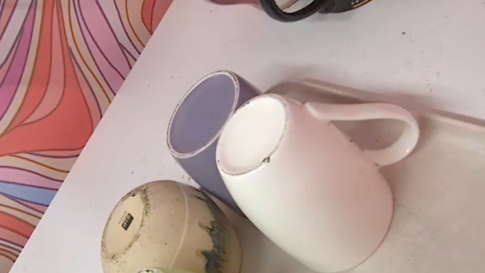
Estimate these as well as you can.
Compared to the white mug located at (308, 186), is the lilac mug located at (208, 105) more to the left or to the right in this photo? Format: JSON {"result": "left"}
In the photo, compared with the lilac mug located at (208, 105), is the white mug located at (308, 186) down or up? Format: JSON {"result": "down"}
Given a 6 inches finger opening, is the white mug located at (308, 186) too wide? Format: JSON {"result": false}
